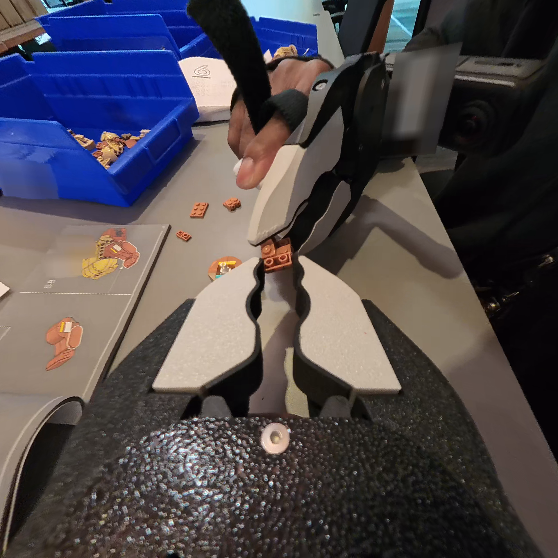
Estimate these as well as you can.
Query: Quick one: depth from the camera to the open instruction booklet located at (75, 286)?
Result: ~9.0 inches
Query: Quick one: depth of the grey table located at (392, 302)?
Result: ~7.9 inches
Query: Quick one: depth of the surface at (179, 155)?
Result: ~14.2 inches
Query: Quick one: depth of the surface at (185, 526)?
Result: ~1.5 inches
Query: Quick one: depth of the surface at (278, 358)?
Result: ~7.1 inches
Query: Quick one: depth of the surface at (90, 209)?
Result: ~11.8 inches
